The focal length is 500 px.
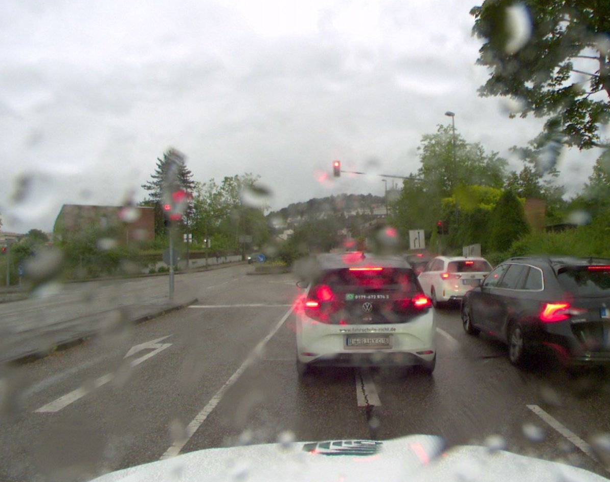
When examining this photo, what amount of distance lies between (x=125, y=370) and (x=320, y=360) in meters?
2.90

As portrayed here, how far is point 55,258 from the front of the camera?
40.4 meters

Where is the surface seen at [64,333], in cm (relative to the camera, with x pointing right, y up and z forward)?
(-444, -171, 950)

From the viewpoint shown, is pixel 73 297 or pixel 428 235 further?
pixel 428 235

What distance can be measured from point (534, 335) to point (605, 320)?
0.75m

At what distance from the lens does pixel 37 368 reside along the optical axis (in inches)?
282

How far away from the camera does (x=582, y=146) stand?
14.8m

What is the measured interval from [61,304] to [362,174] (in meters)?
17.7

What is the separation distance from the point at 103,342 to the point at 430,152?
52291 mm

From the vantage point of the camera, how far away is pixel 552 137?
1498 centimetres

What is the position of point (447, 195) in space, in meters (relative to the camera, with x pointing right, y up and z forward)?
(15.43, 4.74, 52.30)

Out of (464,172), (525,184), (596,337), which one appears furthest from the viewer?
(525,184)

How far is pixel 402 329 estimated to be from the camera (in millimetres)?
5728

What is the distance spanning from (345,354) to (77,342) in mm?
5401

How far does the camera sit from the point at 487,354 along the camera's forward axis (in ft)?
23.9

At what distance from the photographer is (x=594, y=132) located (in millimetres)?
14597

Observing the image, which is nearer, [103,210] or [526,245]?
[526,245]

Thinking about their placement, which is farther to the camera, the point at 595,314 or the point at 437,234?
the point at 437,234

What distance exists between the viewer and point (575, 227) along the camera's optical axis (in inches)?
885

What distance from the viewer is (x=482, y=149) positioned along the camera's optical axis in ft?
184

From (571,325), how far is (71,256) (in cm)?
4197

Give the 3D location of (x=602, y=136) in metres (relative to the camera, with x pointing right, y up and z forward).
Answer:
(9.19, 3.16, 14.79)

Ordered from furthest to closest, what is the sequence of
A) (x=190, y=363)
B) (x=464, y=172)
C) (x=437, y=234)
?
(x=464, y=172) > (x=437, y=234) > (x=190, y=363)
